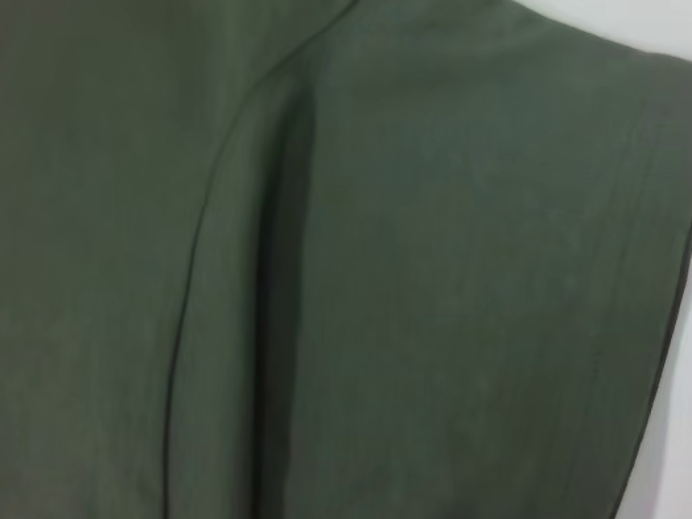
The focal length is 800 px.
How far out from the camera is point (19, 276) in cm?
22.9

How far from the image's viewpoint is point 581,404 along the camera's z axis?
20.5 centimetres

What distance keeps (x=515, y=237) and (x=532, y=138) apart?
0.028m

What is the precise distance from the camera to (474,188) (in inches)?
8.63

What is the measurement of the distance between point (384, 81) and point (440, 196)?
0.037 meters

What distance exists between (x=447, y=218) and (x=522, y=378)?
4.7cm

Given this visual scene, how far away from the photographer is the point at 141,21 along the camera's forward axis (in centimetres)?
23.8

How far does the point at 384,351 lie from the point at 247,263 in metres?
0.045

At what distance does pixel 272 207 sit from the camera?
22.4 cm

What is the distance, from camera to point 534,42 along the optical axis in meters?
0.225

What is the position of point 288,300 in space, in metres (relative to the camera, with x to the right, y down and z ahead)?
(-0.016, 0.011, 0.219)

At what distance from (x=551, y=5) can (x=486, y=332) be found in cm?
9.3

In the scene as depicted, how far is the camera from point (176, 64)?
234 millimetres

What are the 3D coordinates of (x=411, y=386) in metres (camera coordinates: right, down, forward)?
(0.017, 0.034, 0.211)

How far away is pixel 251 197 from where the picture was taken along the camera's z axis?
0.222 meters

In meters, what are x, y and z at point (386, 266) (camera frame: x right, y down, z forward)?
(0.011, 0.002, 0.219)

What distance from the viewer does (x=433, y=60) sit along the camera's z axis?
227 mm

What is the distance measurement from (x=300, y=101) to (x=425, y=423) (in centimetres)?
9.6
